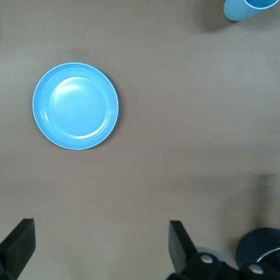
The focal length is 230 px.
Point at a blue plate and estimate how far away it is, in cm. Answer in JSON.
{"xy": [75, 106], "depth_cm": 54.5}
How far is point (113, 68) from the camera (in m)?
0.531
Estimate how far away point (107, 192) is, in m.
0.588
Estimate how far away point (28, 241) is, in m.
0.139
